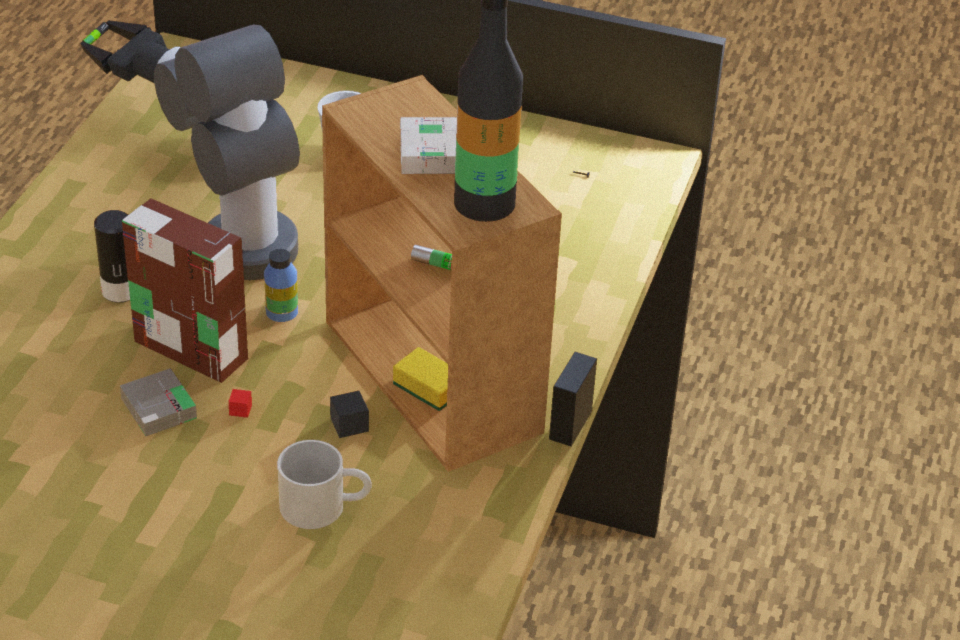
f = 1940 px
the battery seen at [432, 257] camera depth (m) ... 2.58
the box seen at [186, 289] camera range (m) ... 2.61
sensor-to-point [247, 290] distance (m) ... 2.84
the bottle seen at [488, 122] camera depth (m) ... 2.27
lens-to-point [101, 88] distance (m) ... 4.82
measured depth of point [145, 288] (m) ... 2.66
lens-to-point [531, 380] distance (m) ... 2.55
